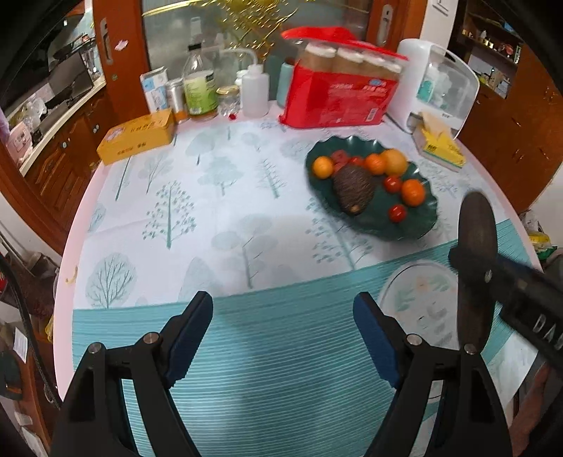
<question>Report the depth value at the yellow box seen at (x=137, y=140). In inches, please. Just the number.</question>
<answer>13.7</answer>
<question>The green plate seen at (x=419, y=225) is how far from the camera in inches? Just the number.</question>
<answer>11.2</answer>
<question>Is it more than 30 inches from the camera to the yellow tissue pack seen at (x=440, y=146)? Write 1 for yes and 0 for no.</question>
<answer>0</answer>
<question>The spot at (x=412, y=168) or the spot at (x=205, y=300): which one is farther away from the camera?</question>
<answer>spot at (x=412, y=168)</answer>
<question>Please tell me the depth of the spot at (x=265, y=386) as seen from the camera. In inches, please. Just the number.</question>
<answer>7.1</answer>
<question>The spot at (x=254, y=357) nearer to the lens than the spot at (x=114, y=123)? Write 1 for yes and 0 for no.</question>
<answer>1</answer>
